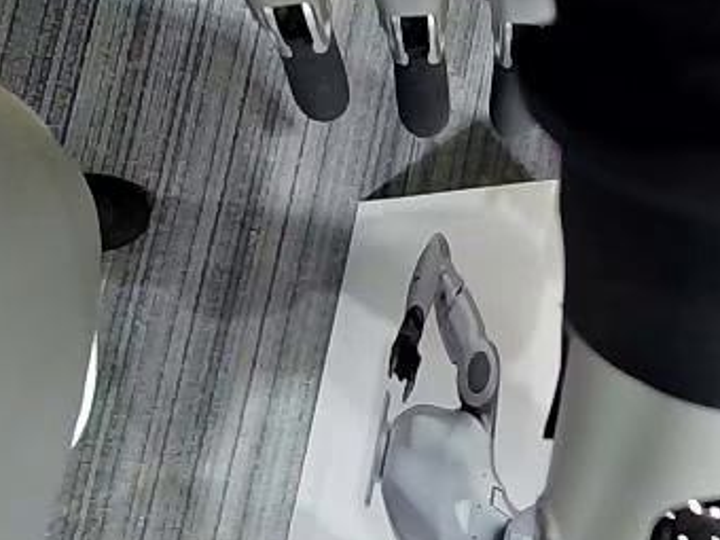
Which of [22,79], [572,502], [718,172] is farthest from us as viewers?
[22,79]

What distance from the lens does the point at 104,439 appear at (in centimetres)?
63.6

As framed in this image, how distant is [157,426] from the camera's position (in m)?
0.64

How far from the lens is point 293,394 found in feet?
2.19

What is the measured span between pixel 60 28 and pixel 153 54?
0.07 meters

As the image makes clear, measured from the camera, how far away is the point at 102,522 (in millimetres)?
639

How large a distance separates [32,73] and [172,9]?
126mm

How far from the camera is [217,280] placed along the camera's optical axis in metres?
0.65

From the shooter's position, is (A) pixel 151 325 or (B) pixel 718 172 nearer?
(B) pixel 718 172

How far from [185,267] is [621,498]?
1.910 ft

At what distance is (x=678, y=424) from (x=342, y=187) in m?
0.61

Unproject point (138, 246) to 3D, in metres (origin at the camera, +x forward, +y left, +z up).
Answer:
(0.629, 0.190, 0.021)

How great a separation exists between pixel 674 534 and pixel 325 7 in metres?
0.13

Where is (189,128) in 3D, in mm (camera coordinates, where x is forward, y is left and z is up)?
(633, 149, 130)

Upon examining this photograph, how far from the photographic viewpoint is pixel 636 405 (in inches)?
3.04

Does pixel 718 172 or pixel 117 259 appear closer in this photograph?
pixel 718 172

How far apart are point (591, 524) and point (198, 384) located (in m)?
0.58

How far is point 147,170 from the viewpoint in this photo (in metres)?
0.63

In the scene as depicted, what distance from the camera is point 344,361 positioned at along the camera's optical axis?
2.199 feet

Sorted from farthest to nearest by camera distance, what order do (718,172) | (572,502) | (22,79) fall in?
(22,79)
(572,502)
(718,172)

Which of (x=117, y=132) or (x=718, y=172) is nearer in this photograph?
(x=718, y=172)

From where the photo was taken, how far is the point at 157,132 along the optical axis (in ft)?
2.06

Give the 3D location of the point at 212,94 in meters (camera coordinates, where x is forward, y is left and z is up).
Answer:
(0.639, 0.130, 0.163)
